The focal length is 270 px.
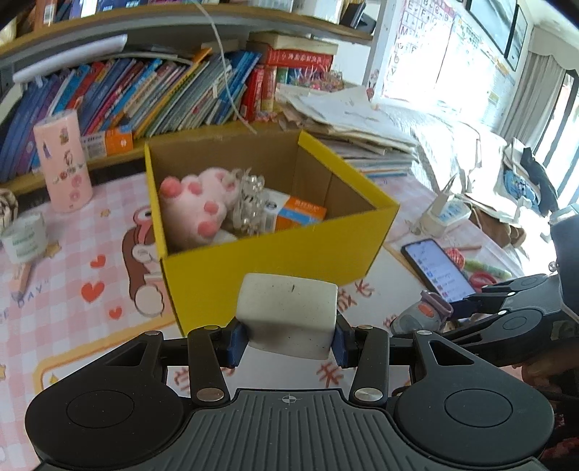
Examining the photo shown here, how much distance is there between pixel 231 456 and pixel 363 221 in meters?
0.242

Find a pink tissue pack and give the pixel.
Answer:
(63, 159)

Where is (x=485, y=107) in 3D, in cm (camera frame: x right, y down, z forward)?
(177.1, -130.6, 173.8)

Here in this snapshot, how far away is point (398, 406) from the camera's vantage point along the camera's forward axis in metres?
0.053

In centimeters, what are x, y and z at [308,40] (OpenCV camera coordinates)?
(4.5, -53.2, 53.6)

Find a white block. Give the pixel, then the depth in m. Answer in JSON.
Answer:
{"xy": [290, 315], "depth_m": 0.121}

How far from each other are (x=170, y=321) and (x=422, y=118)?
1.339 m

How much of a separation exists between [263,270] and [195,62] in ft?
1.603

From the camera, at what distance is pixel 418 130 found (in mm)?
1019

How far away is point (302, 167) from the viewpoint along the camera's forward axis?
1.367 feet

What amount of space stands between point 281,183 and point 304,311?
35.6 centimetres

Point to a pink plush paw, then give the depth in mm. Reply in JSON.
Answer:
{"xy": [199, 203], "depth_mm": 279}

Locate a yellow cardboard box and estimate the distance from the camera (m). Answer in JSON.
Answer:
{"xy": [275, 265], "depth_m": 0.236}

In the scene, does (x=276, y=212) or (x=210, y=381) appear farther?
(x=276, y=212)

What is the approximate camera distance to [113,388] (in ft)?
0.178

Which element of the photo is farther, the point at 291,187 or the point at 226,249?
the point at 291,187

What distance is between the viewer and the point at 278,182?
1.457 ft

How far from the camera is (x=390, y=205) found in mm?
283

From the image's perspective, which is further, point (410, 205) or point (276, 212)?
point (410, 205)

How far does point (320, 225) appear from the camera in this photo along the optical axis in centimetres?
22.7

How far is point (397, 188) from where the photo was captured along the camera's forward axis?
0.581m
